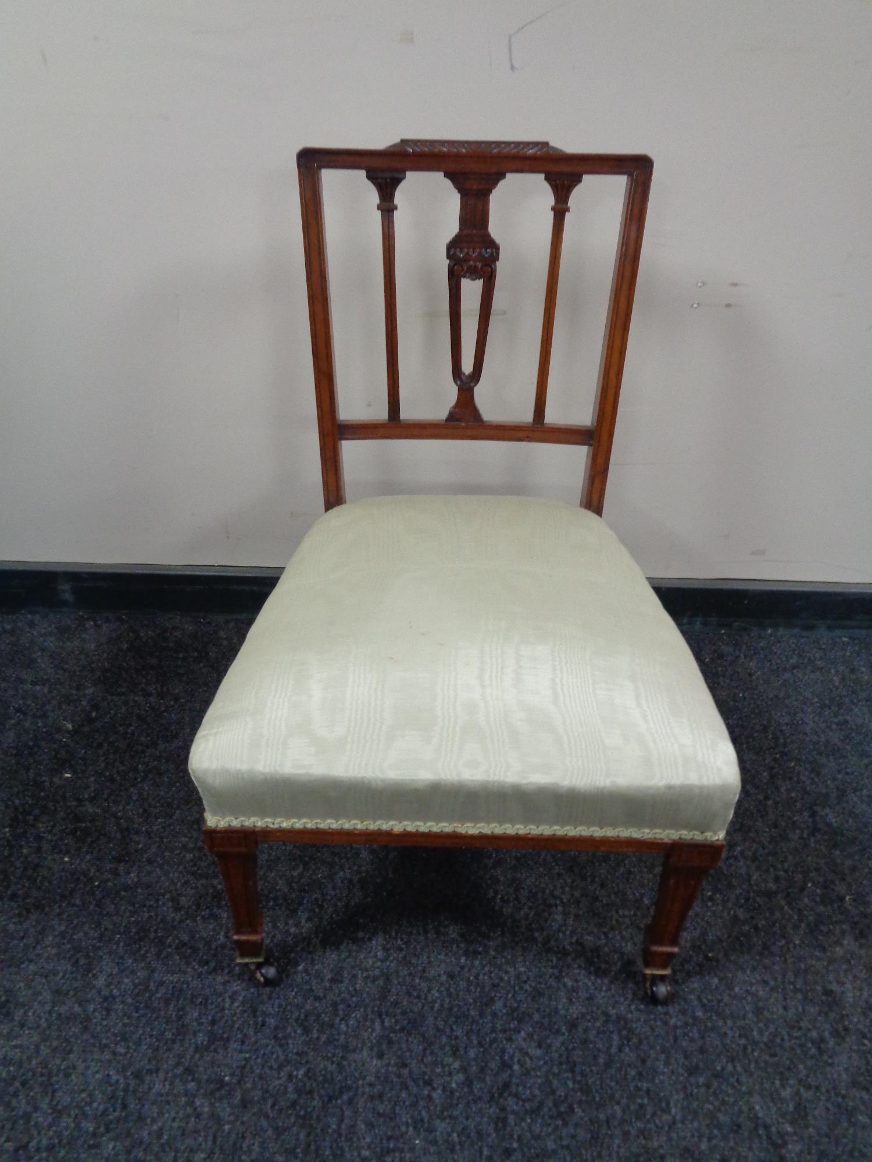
| which farther the carved central splat or the upholstered seat cushion | the carved central splat |
| the carved leg detail at <674, 910> distance from viewpoint | 945 mm |
| the carved central splat estimated length | 285 mm |
